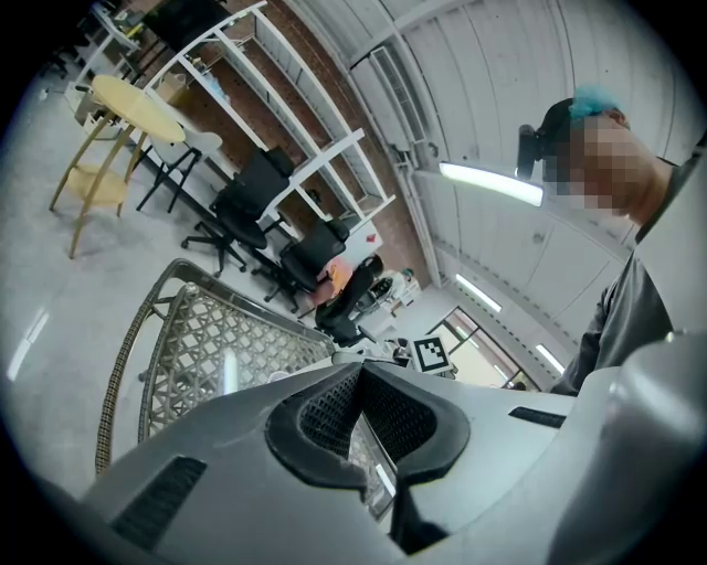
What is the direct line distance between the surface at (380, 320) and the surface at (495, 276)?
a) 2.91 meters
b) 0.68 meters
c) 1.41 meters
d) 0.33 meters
a)
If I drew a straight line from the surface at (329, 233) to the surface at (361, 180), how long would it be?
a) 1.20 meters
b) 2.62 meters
a)
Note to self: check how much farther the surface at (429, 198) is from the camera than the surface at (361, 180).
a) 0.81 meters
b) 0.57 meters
b)
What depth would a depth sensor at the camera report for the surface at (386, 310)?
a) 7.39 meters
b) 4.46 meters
b)
